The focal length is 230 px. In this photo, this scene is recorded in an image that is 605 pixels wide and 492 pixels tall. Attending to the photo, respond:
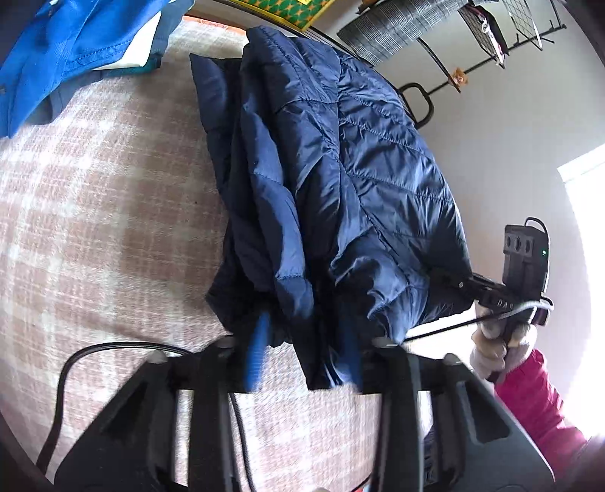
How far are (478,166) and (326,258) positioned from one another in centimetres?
142.8

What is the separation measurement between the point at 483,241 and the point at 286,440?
132.3 centimetres

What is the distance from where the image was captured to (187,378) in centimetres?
6.1

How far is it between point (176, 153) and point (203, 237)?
7.9cm

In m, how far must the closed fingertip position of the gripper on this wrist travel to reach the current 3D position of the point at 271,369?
0.081

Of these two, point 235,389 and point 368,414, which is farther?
point 368,414

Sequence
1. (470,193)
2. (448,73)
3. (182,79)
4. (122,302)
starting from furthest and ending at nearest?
1. (470,193)
2. (448,73)
3. (182,79)
4. (122,302)

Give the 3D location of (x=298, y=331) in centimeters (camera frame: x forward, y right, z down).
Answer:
(10.6, -0.2, 4.4)

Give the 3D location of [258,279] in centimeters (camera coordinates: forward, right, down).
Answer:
(12.0, -2.4, 2.0)

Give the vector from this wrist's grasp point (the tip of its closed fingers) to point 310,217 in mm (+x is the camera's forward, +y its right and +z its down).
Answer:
(3, 4, -48)

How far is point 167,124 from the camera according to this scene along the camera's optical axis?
16.7 centimetres

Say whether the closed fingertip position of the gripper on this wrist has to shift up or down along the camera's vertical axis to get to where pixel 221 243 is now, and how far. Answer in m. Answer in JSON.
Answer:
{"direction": "up", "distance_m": 0.032}

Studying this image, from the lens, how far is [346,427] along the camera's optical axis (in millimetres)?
188

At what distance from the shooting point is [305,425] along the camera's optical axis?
0.539 feet

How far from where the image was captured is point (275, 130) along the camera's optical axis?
0.131 metres

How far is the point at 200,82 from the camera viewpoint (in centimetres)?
14.5

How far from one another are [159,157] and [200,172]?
0.040 metres

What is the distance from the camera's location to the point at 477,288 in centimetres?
17.9

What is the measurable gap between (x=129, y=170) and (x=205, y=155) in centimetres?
7.0

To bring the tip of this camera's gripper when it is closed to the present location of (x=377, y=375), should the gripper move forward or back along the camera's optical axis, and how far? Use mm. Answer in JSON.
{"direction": "back", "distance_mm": 62}

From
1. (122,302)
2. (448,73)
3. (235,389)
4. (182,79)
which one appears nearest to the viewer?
(235,389)

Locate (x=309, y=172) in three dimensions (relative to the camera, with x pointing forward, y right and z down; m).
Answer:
(0.134, 0.004, -0.040)

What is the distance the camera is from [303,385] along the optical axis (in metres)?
0.176

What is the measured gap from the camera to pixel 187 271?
5.99 inches

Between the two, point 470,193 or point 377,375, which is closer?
point 377,375

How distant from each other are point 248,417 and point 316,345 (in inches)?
4.12

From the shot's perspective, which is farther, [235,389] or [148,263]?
[148,263]
